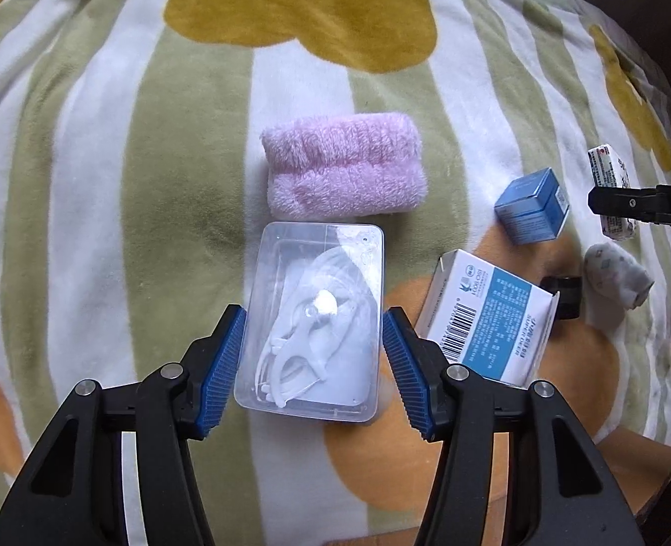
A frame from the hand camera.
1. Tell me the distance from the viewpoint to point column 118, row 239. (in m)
0.15 m
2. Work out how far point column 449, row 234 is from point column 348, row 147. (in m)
0.08 m
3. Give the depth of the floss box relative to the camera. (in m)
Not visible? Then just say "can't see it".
0.12 m
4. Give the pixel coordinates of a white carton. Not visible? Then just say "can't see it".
column 491, row 324
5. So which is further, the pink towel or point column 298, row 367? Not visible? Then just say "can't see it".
the pink towel
